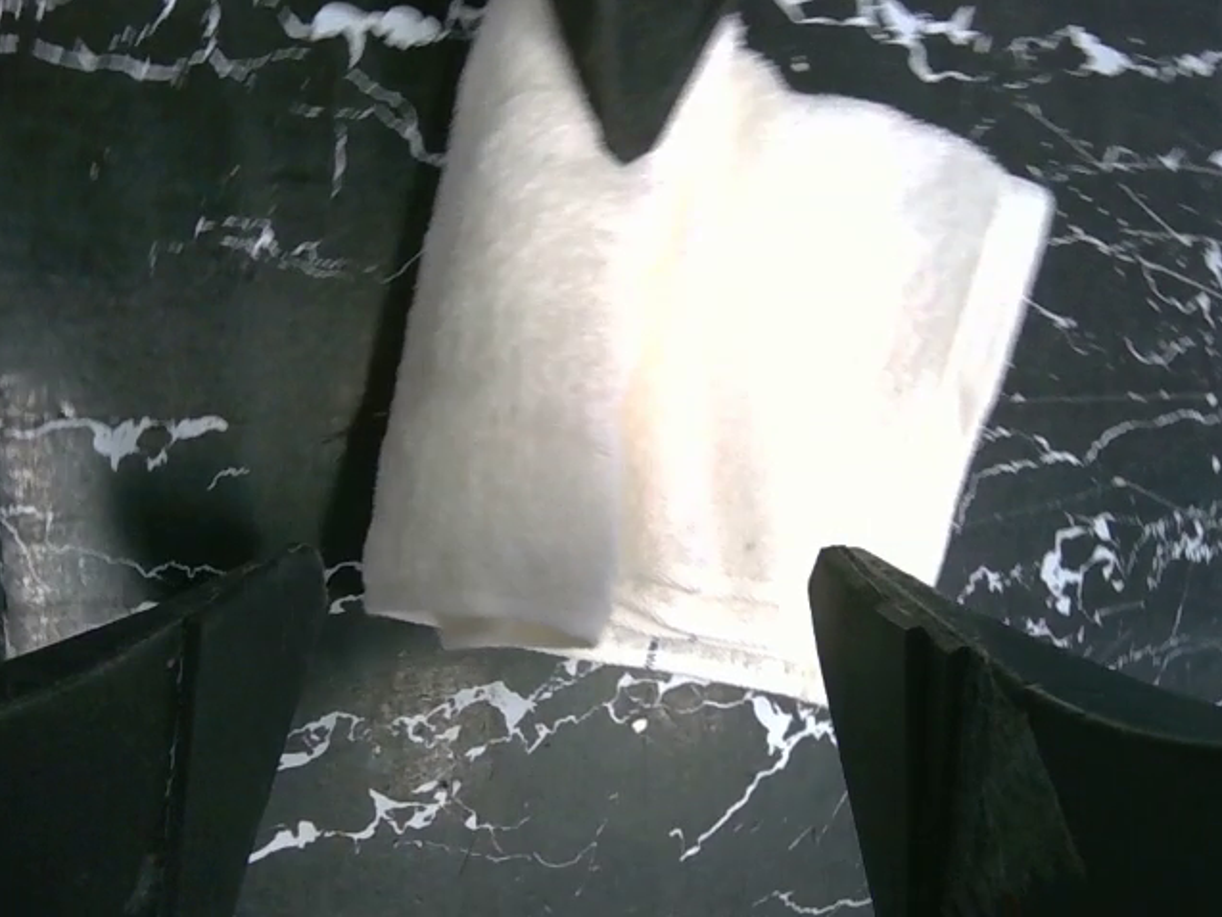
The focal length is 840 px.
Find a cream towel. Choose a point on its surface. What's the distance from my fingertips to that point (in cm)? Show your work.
Where the fingertips would meet: at (564, 561), depth ≈ 14.9 cm
Cream towel: at (699, 378), depth ≈ 21.7 cm
Forward = object depth - fingertip depth = 21.7 - 14.9 = 6.8 cm
Right of the fingertips ≈ 3.1 cm
Down from the fingertips ≈ -4.0 cm
Distance = √(forward² + right² + down²) = √(6.8² + 3.1² + (-4.0)²) = 8.5 cm
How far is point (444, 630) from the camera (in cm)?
16.4
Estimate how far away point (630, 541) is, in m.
0.21
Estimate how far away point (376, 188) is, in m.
0.20
